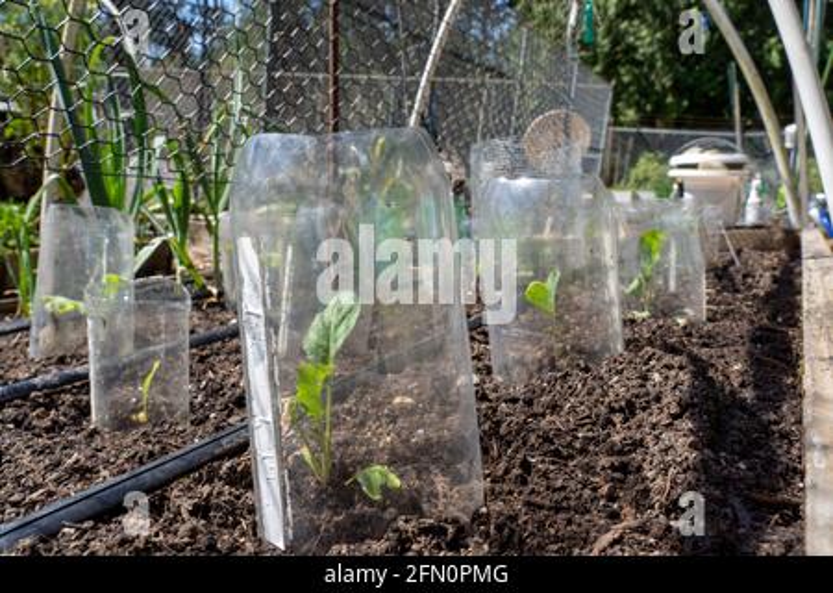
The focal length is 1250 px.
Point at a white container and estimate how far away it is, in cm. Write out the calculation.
Location: (713, 176)
Edges: (685, 149), (739, 217)
Size in pixels = √((739 - 685)² + (217 - 149)²) = 87 px
Actual size ≈ 33.0 cm
Depth = focal length × actual size / size in pixels = 1250 × 33.0 / 87 = 474.1 cm
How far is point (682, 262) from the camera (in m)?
2.695
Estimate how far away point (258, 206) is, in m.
1.383
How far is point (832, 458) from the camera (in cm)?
141.3
